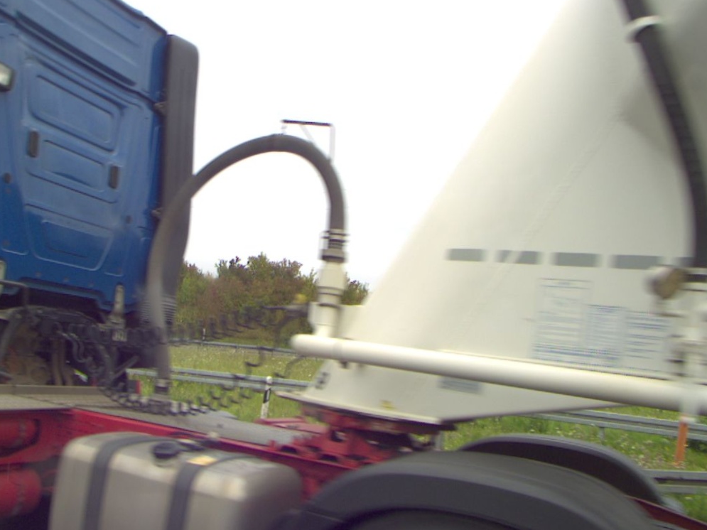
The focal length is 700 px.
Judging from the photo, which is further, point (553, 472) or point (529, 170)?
point (553, 472)

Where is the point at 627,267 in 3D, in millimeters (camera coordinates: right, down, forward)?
(988, 22, 2831)

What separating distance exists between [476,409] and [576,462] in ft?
3.24

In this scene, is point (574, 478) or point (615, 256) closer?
point (615, 256)

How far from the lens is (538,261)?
2872 millimetres

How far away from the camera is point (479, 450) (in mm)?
3108

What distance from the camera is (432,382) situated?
3087 mm

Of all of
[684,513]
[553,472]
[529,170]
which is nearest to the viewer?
[529,170]

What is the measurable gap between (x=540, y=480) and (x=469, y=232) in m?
1.34

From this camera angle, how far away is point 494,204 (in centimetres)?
320

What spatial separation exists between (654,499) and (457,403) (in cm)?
122

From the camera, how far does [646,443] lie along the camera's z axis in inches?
116

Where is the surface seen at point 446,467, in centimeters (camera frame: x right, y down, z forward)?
(39, 83, 304)

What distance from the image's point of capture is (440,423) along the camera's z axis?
9.81 feet

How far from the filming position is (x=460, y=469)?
3.43 meters

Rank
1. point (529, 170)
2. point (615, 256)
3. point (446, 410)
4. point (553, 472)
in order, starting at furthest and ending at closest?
point (553, 472) > point (529, 170) > point (446, 410) > point (615, 256)

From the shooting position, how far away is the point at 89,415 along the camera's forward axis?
3557mm

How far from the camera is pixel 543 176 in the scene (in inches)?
124

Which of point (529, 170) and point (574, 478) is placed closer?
point (529, 170)

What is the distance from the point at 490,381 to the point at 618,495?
51.9 inches

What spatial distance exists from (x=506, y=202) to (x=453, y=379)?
82 centimetres

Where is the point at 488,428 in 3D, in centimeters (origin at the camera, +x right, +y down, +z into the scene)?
(54, 64, 293)

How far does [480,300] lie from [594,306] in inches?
16.9
